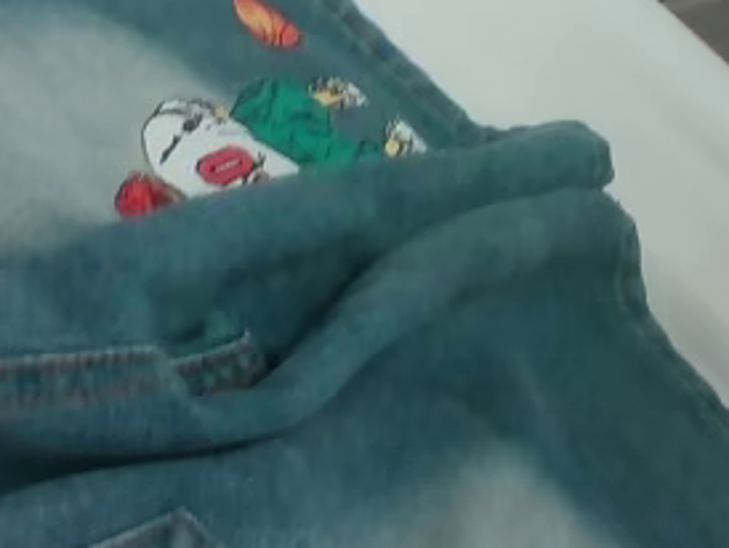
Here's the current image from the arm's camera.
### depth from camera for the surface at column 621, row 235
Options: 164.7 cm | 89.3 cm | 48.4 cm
48.4 cm

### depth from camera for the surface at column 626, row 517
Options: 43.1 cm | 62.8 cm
43.1 cm

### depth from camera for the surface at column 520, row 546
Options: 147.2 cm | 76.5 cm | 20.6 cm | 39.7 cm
39.7 cm

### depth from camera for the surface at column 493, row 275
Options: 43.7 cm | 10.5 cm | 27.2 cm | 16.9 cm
43.7 cm

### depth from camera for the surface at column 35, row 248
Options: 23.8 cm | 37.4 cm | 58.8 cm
37.4 cm

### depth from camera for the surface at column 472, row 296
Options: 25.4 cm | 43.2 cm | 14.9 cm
43.2 cm

